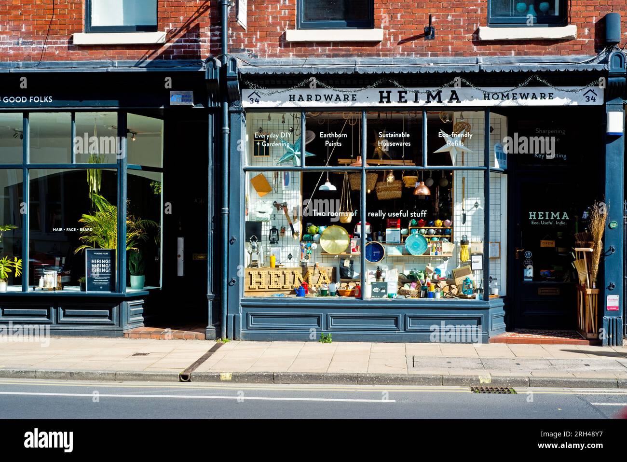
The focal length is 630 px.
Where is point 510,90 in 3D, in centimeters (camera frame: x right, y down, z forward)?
(330, -237, 1061)

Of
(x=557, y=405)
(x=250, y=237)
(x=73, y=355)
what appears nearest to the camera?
(x=557, y=405)

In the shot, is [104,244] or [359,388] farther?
[104,244]

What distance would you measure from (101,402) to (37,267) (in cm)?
527

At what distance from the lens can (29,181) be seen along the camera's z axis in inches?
456

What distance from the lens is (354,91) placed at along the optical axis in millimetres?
10875

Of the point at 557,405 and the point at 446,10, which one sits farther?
the point at 446,10

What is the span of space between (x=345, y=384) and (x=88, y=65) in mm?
7215

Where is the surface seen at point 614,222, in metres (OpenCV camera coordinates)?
(5.02, -0.14, 10.53)

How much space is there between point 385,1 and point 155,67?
4.18 m

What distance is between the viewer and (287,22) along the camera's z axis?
1109 centimetres

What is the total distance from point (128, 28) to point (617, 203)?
29.8ft

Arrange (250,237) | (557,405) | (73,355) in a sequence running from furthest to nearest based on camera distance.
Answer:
(250,237) > (73,355) > (557,405)

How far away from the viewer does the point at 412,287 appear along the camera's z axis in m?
11.2

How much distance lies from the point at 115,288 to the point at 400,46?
662 centimetres

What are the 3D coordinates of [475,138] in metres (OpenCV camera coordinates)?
(2.86, -1.64, 11.17)

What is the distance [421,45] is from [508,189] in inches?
120

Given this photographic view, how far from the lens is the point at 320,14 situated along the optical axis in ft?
36.9

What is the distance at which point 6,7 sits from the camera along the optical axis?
37.8ft

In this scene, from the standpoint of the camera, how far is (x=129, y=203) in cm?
1188

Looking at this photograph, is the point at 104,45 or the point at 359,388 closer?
the point at 359,388

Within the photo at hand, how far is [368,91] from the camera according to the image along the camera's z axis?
35.6ft

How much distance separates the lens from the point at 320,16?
1125 cm
